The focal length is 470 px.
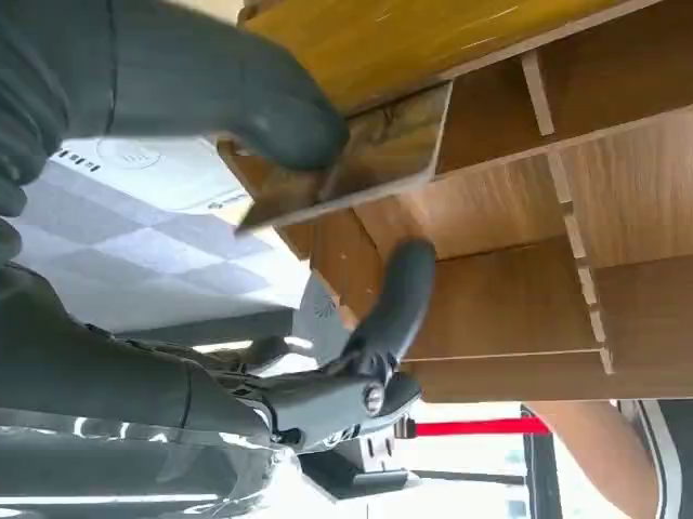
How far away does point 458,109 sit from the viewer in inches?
6.08

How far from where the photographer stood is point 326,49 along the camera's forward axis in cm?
14.6

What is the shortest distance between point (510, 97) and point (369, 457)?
131.8 centimetres

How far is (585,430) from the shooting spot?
2.228 ft

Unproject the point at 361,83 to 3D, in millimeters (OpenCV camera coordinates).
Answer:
(4, -51, 136)

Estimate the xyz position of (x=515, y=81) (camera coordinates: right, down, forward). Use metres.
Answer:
(0.053, -0.056, 0.148)

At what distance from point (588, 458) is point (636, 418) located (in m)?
0.095

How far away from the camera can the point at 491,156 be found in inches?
5.50

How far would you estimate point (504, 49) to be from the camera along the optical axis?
0.118m

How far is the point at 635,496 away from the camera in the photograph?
26.08 inches

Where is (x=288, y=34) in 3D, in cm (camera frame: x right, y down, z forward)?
(-2.0, -7.6, 15.7)

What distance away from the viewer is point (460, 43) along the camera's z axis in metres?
0.123

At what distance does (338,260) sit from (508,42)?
4.67 inches

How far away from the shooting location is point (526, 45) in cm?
11.6

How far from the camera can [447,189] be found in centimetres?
20.9
